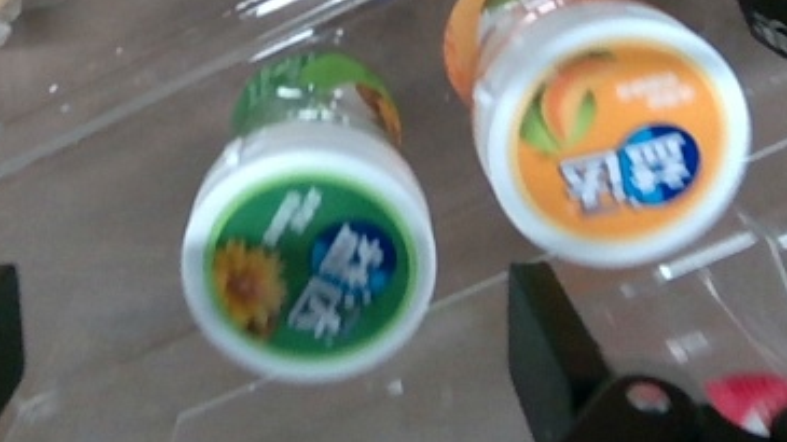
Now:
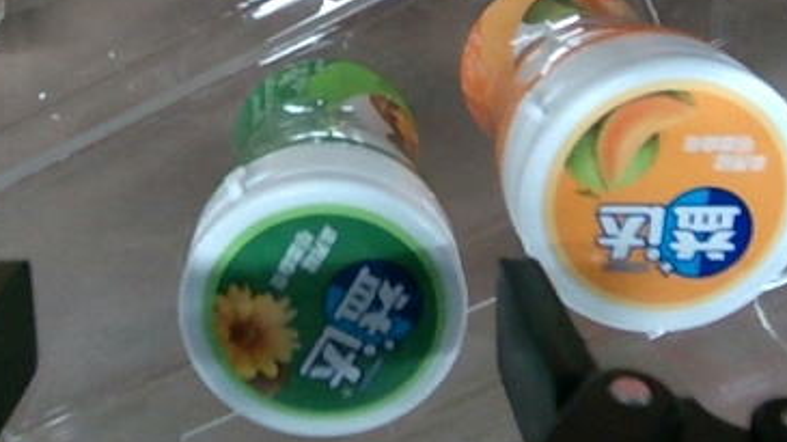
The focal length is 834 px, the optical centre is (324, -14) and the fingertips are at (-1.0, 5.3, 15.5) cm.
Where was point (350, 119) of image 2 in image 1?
[337, 103]
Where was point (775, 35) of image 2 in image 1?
[730, 36]
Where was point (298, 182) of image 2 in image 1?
[287, 151]
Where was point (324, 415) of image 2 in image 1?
[309, 358]
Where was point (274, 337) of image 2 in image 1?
[265, 288]
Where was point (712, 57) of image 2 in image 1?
[653, 16]
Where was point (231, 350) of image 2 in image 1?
[227, 300]
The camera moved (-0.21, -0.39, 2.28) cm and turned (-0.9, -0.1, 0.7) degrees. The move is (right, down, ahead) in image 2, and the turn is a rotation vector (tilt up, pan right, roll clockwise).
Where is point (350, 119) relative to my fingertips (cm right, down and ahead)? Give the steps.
Same point in image 1: (337, 103)
Lens distortion: small
Without the rotation = (337, 103) rotated by (0.9, 0.1, -0.7) degrees = (340, 89)
Disparity in y = 89 - 119 = -30 px
Pixels from centre = 89 - (-14) = 103 px
Depth = (focal length * move down - pixels from centre * move ahead) / disparity = (834 * (-0.39) - 103 * 2.28) / (-30) = (-325.26 - 234.84) / (-30) = -560.1 / (-30) = 18.7 cm
Right of the camera = (x - centre x) * depth / focal length = (350 - 324) * 18.7 / 834 = 0.6 cm
Down from the camera = (y - centre y) * depth / focal length = (119 - (-14)) * 18.7 / 834 = 3.0 cm
Offset = (right, down, depth) - fingertips = (0.6, 3.0, 18.7) - (-1.0, 5.3, 15.5) = (1.6, -2.3, 3.2) cm
Between the fingers? no
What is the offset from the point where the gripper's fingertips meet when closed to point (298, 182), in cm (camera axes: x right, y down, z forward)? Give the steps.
Same point in image 1: (287, 151)
Lens distortion: small
Without the rotation = (287, 151) rotated by (0.9, 0.1, -0.7) degrees = (290, 138)
Disparity in y = 138 - 182 = -44 px
Pixels from centre = 138 - (-14) = 152 px
Depth = (focal length * move down - pixels from centre * move ahead) / disparity = (834 * (-0.39) - 152 * 2.28) / (-44) = (-325.26 - 346.56) / (-44) = -671.82 / (-44) = 15.3 cm
Right of the camera = (x - centre x) * depth / focal length = (298 - 324) * 15.3 / 834 = -0.5 cm
Down from the camera = (y - centre y) * depth / focal length = (182 - (-14)) * 15.3 / 834 = 3.6 cm
Offset = (right, down, depth) - fingertips = (-0.5, 3.6, 15.3) - (-1.0, 5.3, 15.5) = (0.5, -1.7, -0.2) cm
Between the fingers? maybe
